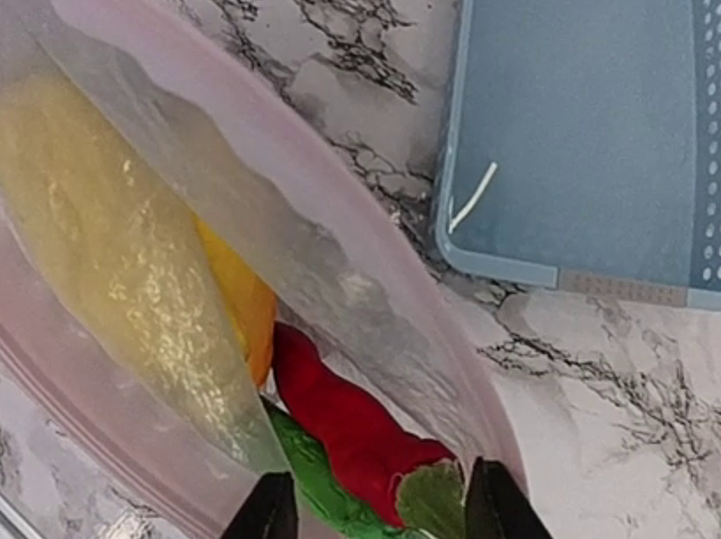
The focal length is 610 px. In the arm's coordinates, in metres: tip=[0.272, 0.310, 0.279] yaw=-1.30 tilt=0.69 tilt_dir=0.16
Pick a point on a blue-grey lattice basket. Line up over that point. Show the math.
Blue-grey lattice basket: at (605, 168)
Going straight down, the gripper lands at: (355, 431)
Error right in the image: about 0.184 m
Error up in the image: about 0.127 m
Image right, in the arm's axes = (cos(yaw), sin(yaw)) = (cos(-1.30), sin(-1.30)) = (0.267, -0.964)
Image up, in the arm's axes = (-sin(yaw), cos(yaw)) = (0.964, 0.267)
Move = error right * image right + error up * image up = 0.184 * (0.267, -0.964) + 0.127 * (0.964, 0.267) = (0.172, -0.143) m
Target = tip + move = (0.272, 0.310) + (0.172, -0.143) = (0.444, 0.167) m
Distance to move = sqrt(0.172^2 + (-0.143)^2) = 0.224 m
Lined up before moving (within 0.02 m)? 0.224 >= 0.02, so no
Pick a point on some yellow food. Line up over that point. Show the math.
Yellow food: at (108, 233)
Going straight down, the gripper lands at: (355, 431)
Error right in the image: about -0.071 m
Error up in the image: about 0.054 m
Image right, in the arm's axes = (cos(yaw), sin(yaw)) = (cos(-1.30), sin(-1.30)) = (0.267, -0.964)
Image up, in the arm's axes = (-sin(yaw), cos(yaw)) = (0.964, 0.267)
Move = error right * image right + error up * image up = -0.071 * (0.267, -0.964) + 0.054 * (0.964, 0.267) = (0.033, 0.083) m
Target = tip + move = (0.272, 0.310) + (0.033, 0.083) = (0.305, 0.393) m
Distance to move = sqrt(0.033^2 + 0.083^2) = 0.089 m
Lined up before moving (within 0.02 m)? 0.089 >= 0.02, so no
